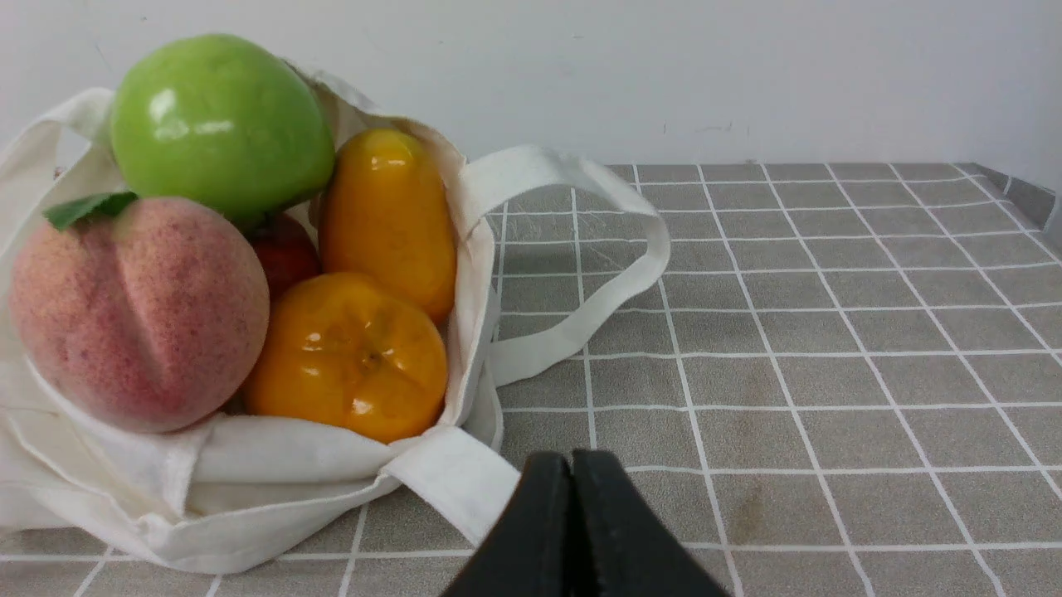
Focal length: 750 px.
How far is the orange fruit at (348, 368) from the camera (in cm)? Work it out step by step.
Real span ≈ 6.1 cm
Endpoints: (336, 425), (369, 277)
Apparent span = √((369 − 336)² + (425 − 277)²) = 152 px
Distance from the camera = focal length × real span ÷ apparent span = 750 × 6.1 ÷ 152 = 30.1 cm
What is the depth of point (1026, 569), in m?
0.29
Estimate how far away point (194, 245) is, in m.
0.24
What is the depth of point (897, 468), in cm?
33.2
